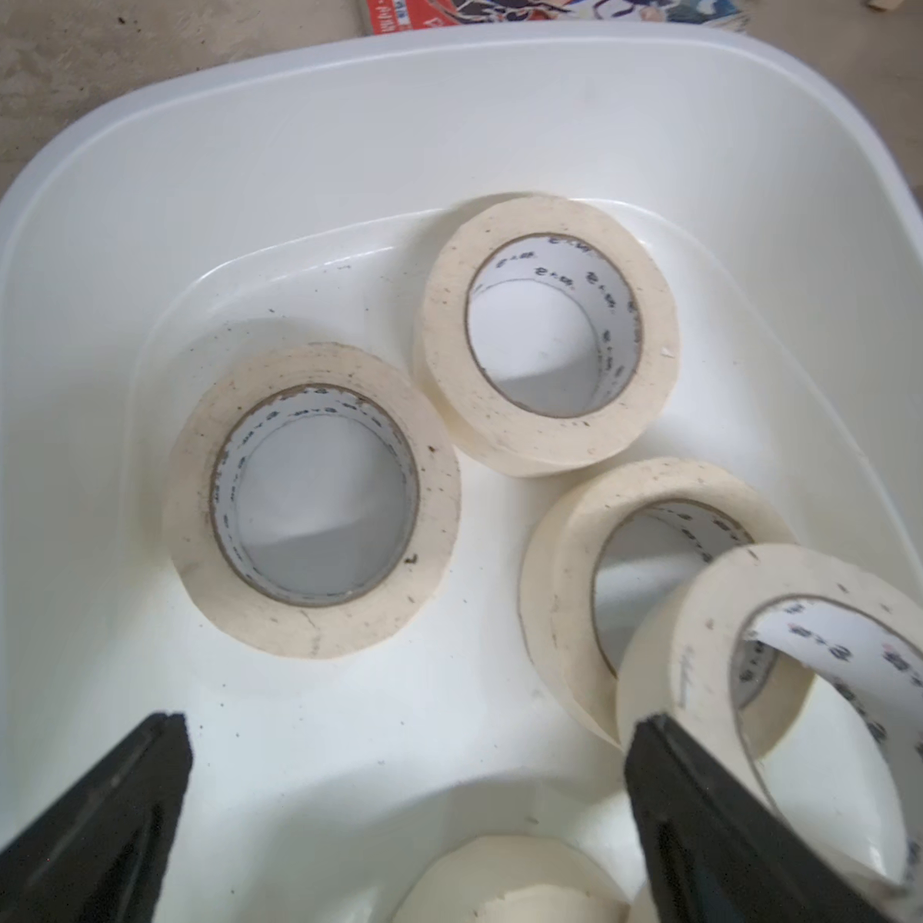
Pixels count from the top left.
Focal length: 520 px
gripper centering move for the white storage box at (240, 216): Left: 3 inches, then up: 3 inches.
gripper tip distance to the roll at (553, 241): 8 inches.
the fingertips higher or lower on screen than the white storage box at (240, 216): Lower.
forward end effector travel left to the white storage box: 7 inches.
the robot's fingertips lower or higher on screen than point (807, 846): Higher.
